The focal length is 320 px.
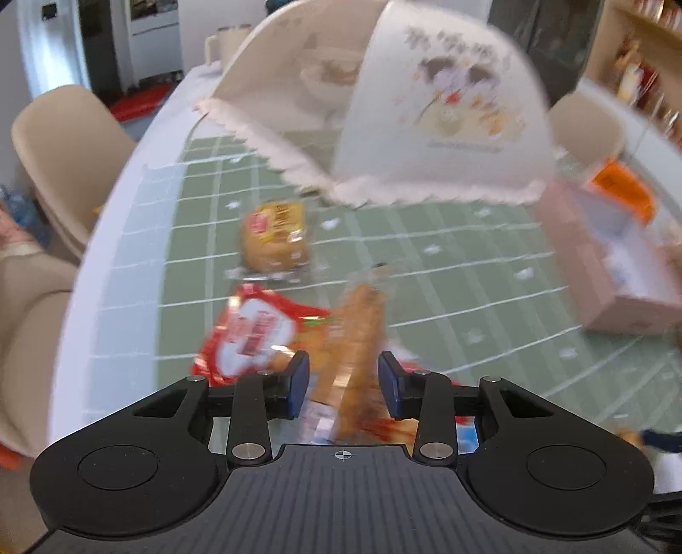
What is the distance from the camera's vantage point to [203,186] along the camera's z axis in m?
0.354

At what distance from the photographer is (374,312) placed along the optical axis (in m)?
0.225

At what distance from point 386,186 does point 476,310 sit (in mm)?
182

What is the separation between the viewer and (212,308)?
252 mm

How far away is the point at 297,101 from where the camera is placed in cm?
50.4

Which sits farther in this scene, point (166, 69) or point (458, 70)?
point (166, 69)

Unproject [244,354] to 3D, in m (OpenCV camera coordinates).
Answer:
(-0.068, 0.050, 0.210)

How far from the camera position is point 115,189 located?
13.62 inches

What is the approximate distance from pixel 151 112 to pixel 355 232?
3181 mm

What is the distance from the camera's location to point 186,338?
232 mm

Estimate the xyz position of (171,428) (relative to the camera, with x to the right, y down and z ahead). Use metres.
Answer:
(-0.040, 0.035, 0.062)

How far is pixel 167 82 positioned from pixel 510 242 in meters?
4.163

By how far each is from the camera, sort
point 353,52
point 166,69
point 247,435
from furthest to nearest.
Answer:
point 166,69 > point 353,52 > point 247,435

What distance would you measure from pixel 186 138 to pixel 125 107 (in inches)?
127.89

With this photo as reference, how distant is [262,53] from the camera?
1.571 feet

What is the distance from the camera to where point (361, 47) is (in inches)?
21.65

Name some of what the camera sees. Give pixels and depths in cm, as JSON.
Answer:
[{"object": "long bread stick packet", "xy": [360, 341], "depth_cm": 20.4}, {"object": "red packet", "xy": [252, 337], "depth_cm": 22.1}, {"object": "round bun packet", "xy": [275, 239], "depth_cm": 26.3}]

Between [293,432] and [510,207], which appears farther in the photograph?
[510,207]
